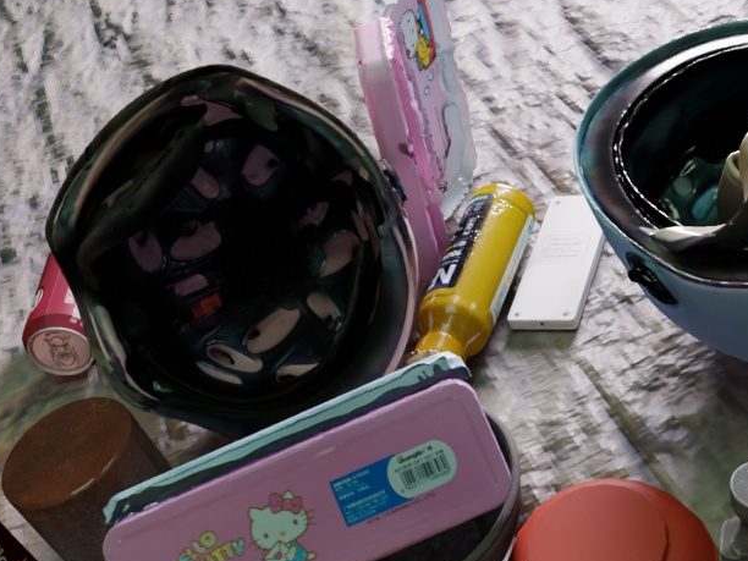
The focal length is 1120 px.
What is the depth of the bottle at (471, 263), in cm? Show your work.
Edge pixels: (508, 185), (441, 352)
Real size ~ 12.8 cm
Apparent size = sqrt((508 - 441)**2 + (352 - 185)**2) = 180 px
Distance from the camera = focal length * real size / apparent size = 1120 * 12.8 / 180 = 79.6 cm
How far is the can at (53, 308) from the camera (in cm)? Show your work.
Edge pixels: (48, 255), (84, 372)
Real size ~ 10.2 cm
Apparent size = sqrt((84 - 48)**2 + (372 - 255)**2) = 122 px
Distance from the camera = focal length * real size / apparent size = 1120 * 10.2 / 122 = 93.6 cm
